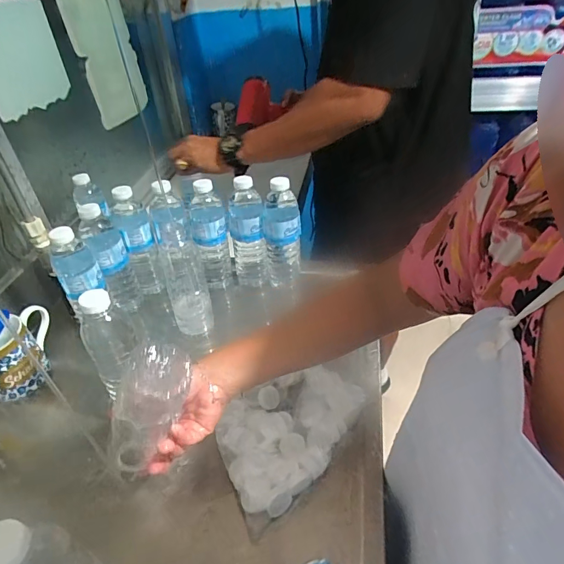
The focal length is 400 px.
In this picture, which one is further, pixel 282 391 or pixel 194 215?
pixel 194 215

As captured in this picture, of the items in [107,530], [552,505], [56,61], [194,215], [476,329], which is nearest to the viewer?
[552,505]

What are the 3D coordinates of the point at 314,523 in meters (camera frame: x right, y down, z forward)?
(0.037, 0.270, 0.446)

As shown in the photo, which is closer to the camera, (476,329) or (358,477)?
(476,329)

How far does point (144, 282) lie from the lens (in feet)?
2.428

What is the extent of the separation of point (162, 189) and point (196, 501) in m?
0.463

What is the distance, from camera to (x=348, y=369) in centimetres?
58.8

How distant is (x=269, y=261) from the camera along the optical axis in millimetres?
721

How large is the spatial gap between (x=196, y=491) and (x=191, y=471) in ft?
0.088

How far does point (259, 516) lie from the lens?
1.483 ft

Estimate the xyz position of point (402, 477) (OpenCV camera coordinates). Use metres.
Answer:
(0.120, 0.195, 0.399)

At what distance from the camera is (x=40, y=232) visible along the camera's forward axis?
60.4cm

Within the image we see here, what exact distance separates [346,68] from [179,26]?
2.404 feet

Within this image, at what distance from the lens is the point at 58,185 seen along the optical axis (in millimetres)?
834

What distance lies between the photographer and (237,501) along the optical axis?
47.8 centimetres

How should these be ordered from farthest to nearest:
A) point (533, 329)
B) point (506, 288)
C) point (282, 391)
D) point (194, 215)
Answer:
point (194, 215)
point (282, 391)
point (506, 288)
point (533, 329)

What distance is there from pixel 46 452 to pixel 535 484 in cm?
64.6

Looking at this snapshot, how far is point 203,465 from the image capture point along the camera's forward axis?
511 mm

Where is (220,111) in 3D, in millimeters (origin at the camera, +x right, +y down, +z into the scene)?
(-218, -607, 1422)

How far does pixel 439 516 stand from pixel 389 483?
7.48 inches

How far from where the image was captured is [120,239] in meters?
0.656

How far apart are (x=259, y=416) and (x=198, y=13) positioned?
4.212ft
